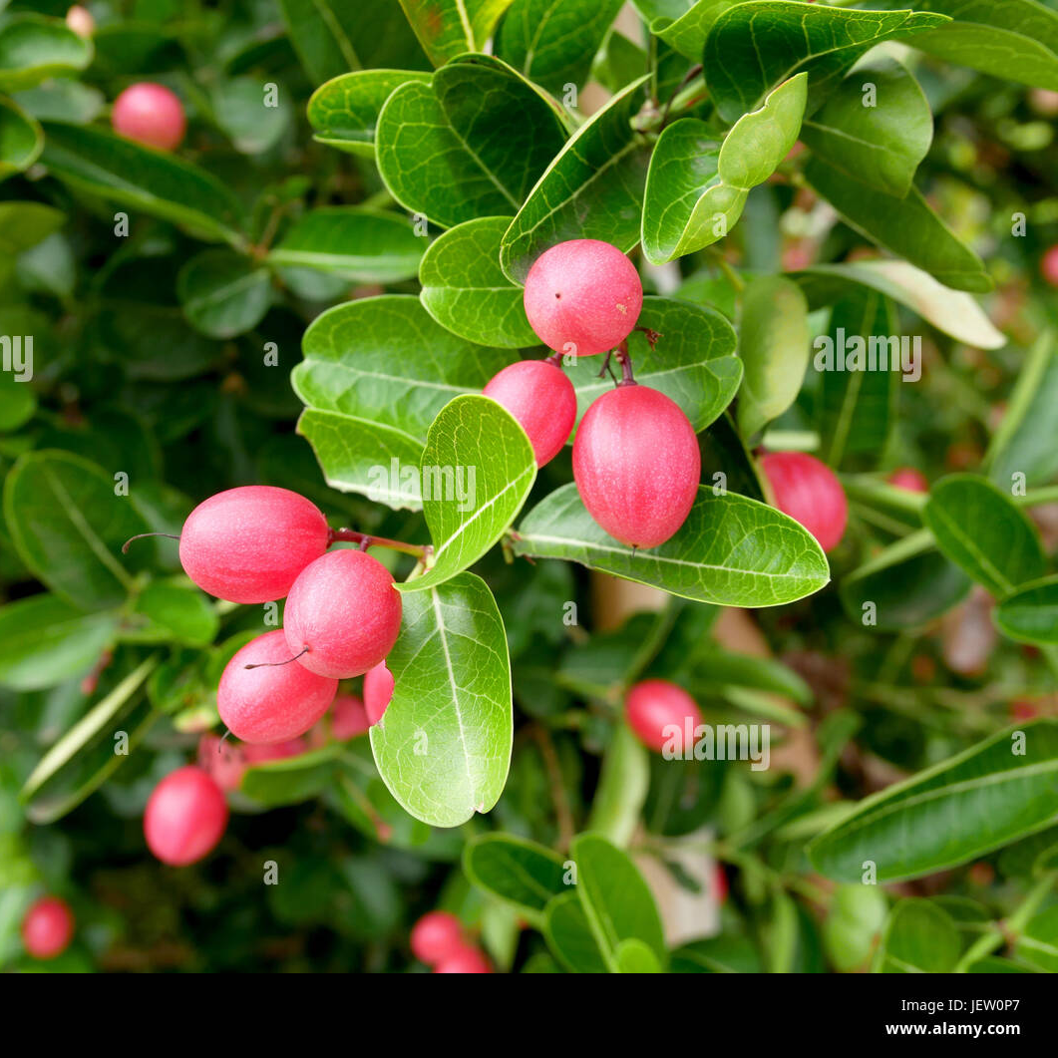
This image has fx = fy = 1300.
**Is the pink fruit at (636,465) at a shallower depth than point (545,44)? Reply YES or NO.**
YES

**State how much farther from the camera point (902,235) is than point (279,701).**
about 3.0 centimetres

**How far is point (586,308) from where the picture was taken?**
about 16.3 centimetres

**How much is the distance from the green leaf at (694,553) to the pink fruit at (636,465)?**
about 2.0 centimetres

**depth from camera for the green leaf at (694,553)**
about 17.9 centimetres

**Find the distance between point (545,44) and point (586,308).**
about 6.3 centimetres

